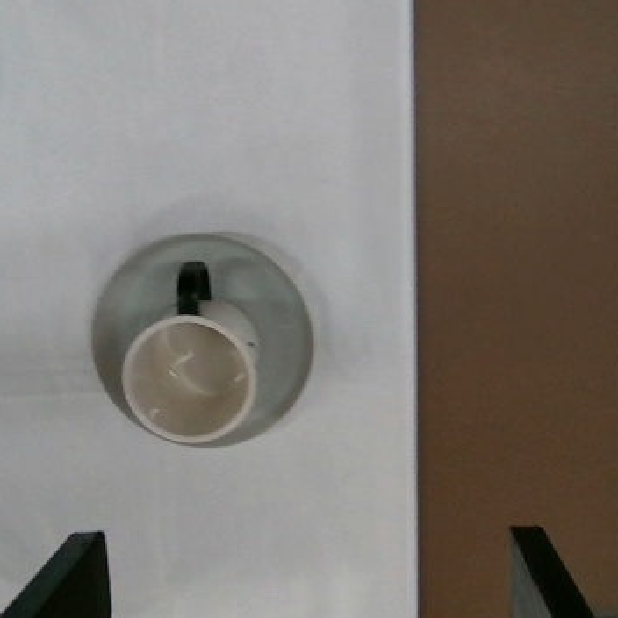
<question>Is the closest approach of the TCP's axis to the gray plate at [283, 322] within 2 centimetres? Return JSON.</question>
<answer>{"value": false}</answer>
<question>left or right to line up w/ the mug at [197, 376]? Return JSON.</question>
<answer>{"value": "left"}</answer>
<question>Tell me the along-axis distance from the gripper's tips to the mug at [197, 376]. (in cm) Return JSON.</question>
<answer>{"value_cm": 41.4}</answer>
<question>How far should the end effector advance along its axis to be level with the gray plate at [283, 322]? (in cm) Return JSON.</question>
<answer>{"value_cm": 41.0}</answer>
